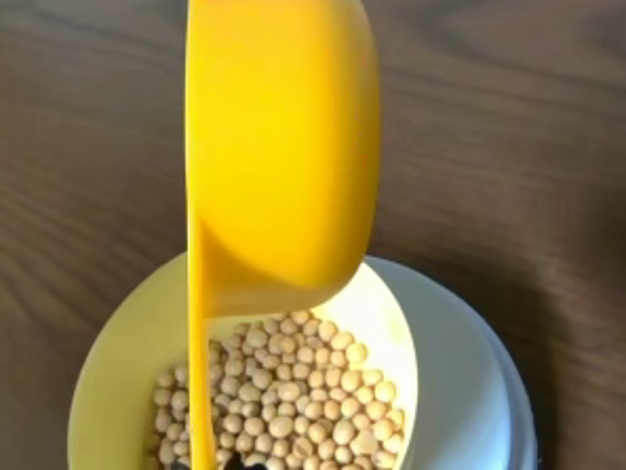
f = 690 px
Tell me which of the spot at (x=521, y=329) and the yellow scoop located at (x=285, y=125) is more distant from the lens. Format: JSON
Answer: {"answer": "spot at (x=521, y=329)"}
Need depth of the spot at (x=68, y=386) from the camera. [centimeters] Format: JSON
Answer: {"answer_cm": 33.6}
The spot at (x=386, y=426) is how far from the camera, in centimeters? Format: JSON
Answer: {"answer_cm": 22.3}
